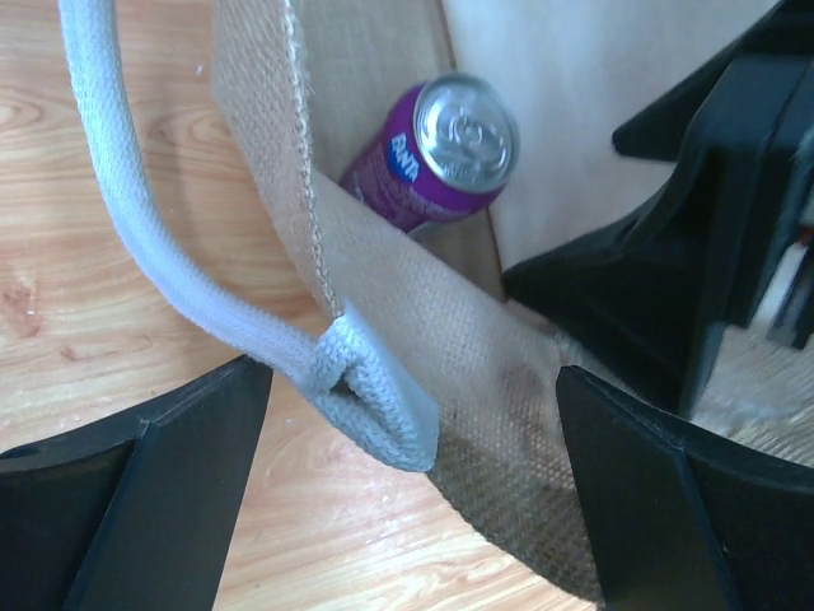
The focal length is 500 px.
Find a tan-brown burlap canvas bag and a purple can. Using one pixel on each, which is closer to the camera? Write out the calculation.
Tan-brown burlap canvas bag: pixel (312, 73), depth ~ 30.8 cm
Purple can: pixel (439, 162), depth ~ 21.1 cm
Comparison: 21.1 < 30.8
Closer: purple can
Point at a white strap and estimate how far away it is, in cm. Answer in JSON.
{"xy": [379, 407], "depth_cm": 11.4}
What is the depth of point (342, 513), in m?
0.290
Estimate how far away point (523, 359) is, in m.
0.165
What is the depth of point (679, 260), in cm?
11.6
